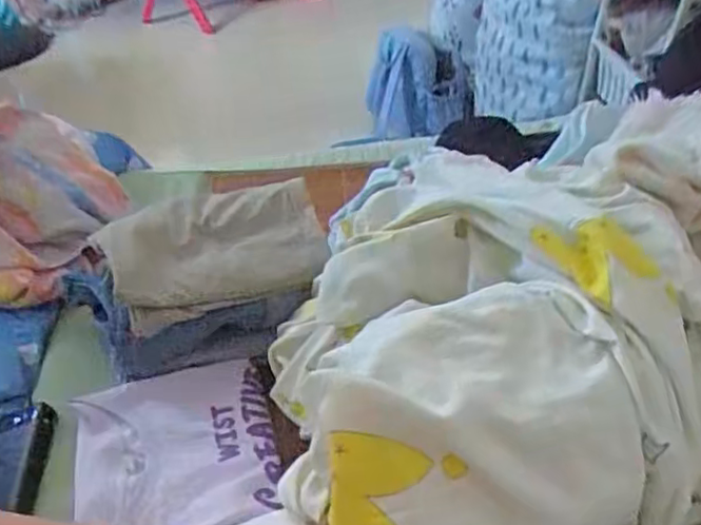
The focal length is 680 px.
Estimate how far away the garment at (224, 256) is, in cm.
81.9
